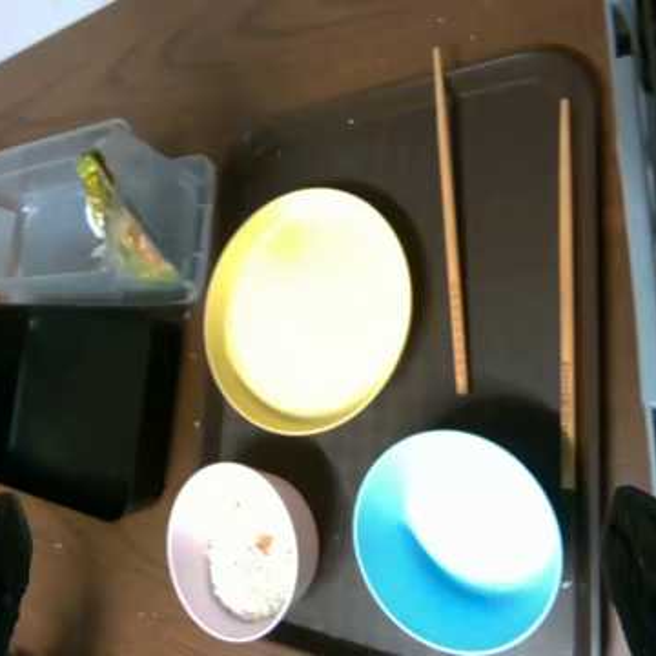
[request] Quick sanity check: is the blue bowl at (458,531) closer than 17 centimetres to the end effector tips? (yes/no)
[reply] no
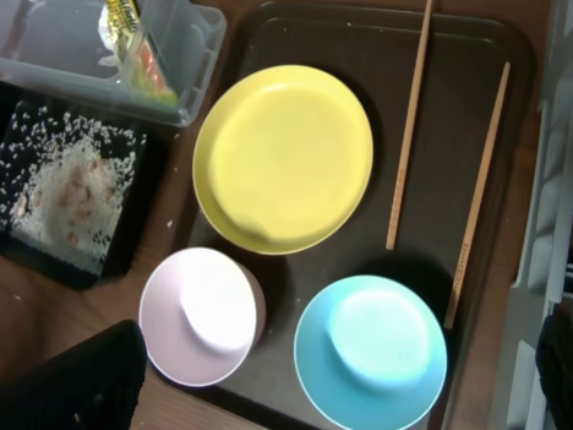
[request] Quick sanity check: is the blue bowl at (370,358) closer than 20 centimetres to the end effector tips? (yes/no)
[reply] no
